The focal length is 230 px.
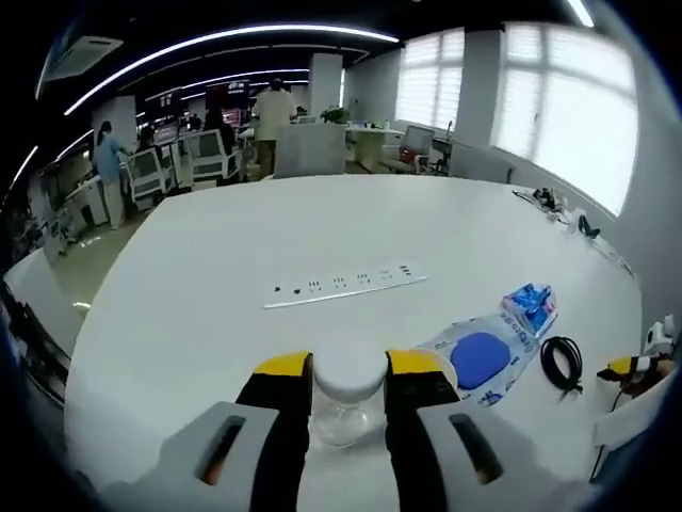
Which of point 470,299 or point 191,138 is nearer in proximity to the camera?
point 470,299

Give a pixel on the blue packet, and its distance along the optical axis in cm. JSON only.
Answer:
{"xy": [492, 347], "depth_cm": 25.3}

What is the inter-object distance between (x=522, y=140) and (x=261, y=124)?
2.83 metres

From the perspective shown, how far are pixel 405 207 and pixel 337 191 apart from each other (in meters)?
0.22

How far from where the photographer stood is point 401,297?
1.152 feet

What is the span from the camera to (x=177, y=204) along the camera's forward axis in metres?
0.61

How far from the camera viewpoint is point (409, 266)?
416 mm

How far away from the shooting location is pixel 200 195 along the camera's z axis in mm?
667

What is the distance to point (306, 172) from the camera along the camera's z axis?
136.2 cm

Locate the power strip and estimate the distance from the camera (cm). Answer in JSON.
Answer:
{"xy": [346, 285], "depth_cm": 36.6}

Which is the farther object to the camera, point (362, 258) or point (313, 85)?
point (313, 85)

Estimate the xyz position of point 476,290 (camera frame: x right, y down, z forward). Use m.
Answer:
(0.239, 0.069, 0.366)

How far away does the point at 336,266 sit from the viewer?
0.41m

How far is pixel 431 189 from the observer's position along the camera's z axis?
80.3cm

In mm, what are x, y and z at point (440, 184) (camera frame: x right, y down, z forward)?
(400, -302, 886)

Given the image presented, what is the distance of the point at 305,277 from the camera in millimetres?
375

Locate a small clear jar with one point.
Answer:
(347, 400)

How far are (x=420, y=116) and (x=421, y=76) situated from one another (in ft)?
2.56

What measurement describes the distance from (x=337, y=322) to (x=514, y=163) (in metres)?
2.54

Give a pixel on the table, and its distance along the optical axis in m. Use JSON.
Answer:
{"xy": [213, 277], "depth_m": 0.355}

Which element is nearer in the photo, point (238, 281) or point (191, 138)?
point (238, 281)
